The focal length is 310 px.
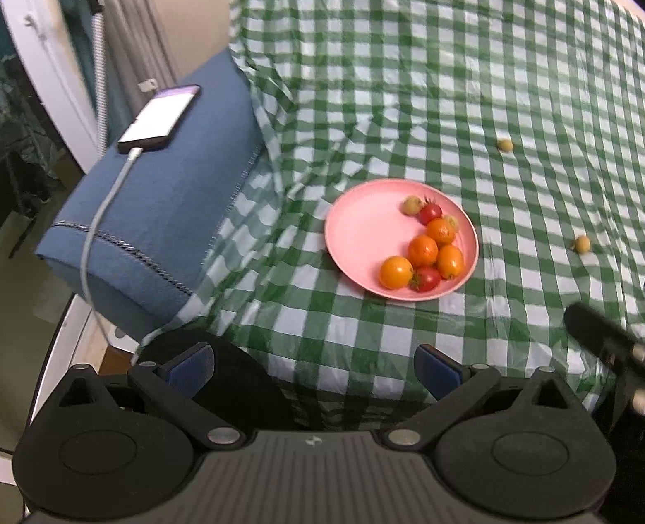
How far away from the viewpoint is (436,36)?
49.9 centimetres

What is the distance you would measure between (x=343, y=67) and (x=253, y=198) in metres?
0.38

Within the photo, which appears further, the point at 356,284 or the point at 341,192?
the point at 341,192

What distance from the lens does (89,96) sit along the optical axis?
60.9cm

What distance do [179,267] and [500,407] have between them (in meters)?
0.31

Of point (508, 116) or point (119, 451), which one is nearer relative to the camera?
point (119, 451)

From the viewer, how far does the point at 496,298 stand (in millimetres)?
331

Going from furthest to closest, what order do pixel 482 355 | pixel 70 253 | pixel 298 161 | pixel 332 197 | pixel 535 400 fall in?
pixel 298 161
pixel 332 197
pixel 482 355
pixel 70 253
pixel 535 400

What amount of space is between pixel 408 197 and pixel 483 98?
14.28 inches

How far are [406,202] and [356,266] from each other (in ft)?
0.41

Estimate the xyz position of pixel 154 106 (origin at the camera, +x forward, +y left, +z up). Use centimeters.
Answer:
(35.1, 23.9, 22.5)

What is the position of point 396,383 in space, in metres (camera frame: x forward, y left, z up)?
(0.300, -0.078, -0.127)

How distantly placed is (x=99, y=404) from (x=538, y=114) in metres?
0.79

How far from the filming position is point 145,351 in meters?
0.27

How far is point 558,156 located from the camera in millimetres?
476

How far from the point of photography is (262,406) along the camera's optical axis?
0.29 metres

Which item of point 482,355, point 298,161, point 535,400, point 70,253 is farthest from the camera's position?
point 298,161

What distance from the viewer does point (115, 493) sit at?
0.03 meters

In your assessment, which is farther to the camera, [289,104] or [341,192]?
[289,104]

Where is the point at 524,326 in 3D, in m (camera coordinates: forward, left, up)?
(0.302, -0.240, -0.074)

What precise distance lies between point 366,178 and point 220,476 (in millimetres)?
472

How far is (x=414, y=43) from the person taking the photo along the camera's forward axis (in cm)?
51.9

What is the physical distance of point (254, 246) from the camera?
1.264 ft
